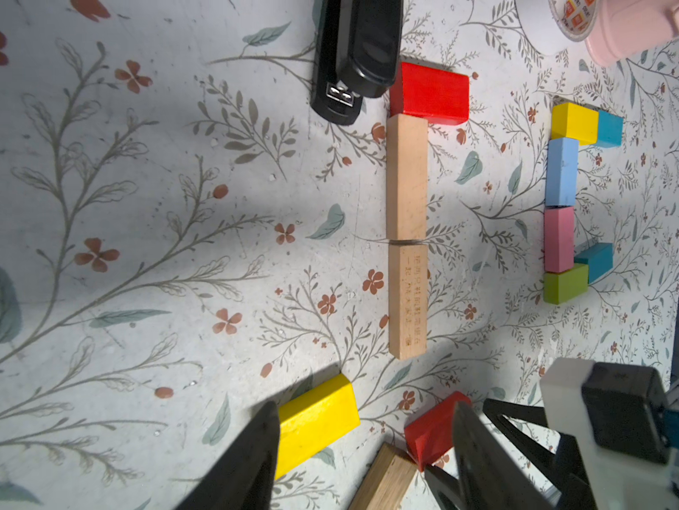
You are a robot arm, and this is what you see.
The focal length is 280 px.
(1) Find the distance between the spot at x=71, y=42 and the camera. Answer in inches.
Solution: 4.9
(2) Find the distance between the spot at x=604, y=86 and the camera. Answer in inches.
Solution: 11.8
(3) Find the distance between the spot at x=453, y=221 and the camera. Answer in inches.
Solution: 8.7
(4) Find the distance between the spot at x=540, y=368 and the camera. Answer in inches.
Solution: 11.6
